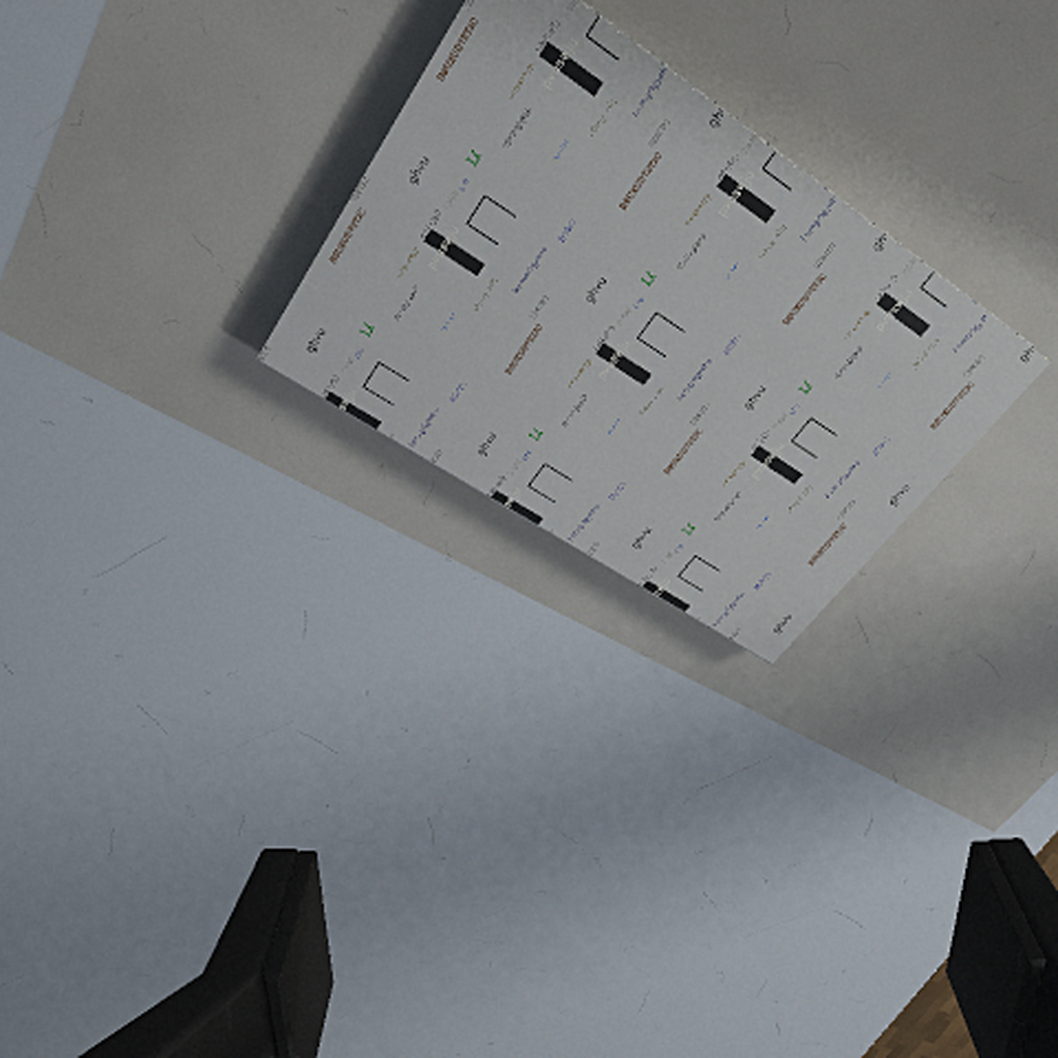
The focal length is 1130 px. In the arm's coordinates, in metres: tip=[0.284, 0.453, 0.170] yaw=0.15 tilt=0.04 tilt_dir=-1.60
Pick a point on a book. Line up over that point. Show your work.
Book: pixel (642, 325)
Where the gripper would land: (600, 317)
Offset right in the picture ≈ 0.013 m
Offset up in the picture ≈ -0.002 m
Picture right, in the arm's axes = (cos(yaw), sin(yaw)) = (cos(0.15), sin(0.15)) = (0.989, 0.149)
Picture up, in the arm's axes = (-sin(yaw), cos(yaw)) = (-0.149, 0.989)
Move = offset right × picture right + offset up × picture up = 0.013 × (0.989, 0.149) + (-0.002) × (-0.149, 0.989) = (0.013, 0.000) m
New position = tip + move = (0.284, 0.453) + (0.013, 0.000) = (0.297, 0.453) m
Length of the move = √(0.013² + 0.000²) = 0.013 m
Lined up before the move (within 0.02 m)? 0.013 < 0.02, so yes
